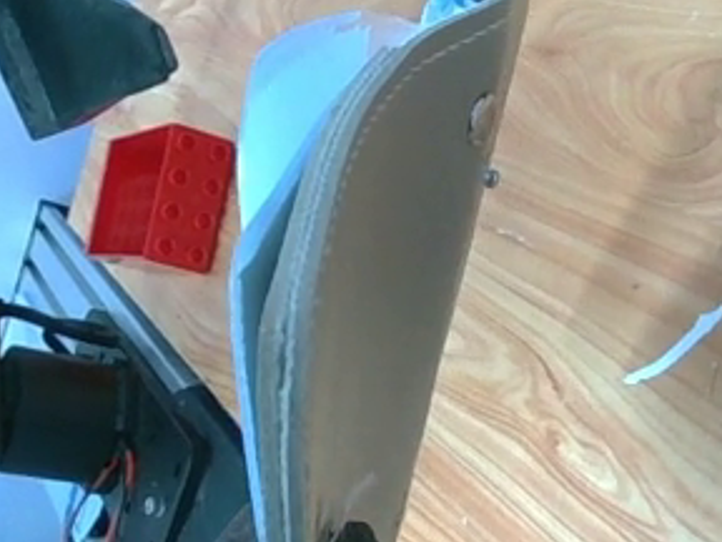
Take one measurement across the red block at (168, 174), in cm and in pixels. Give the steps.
Physical span ≈ 6.5 cm
Edge pixels: (147, 262), (182, 123)
Apparent span = √((182 − 147)² + (262 − 123)²) = 143 px
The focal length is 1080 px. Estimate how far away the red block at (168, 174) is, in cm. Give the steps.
Distance from the camera = focal length × physical span / apparent span = 1080 × 6.5 / 143 = 49.1 cm
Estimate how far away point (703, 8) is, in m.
0.27
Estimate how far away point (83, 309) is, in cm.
66.3
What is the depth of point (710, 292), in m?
0.25
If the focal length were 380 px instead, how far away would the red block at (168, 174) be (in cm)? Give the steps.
Distance from the camera = focal length × physical span / apparent span = 380 × 6.5 / 143 = 17.3 cm
